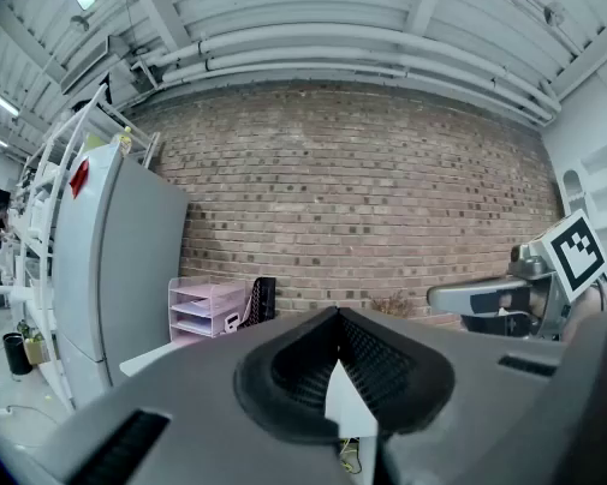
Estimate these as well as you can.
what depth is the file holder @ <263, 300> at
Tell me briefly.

The depth is 0.948 m.

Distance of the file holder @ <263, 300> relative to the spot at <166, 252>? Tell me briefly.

Looks like 0.577 m.

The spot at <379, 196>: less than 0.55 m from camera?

no

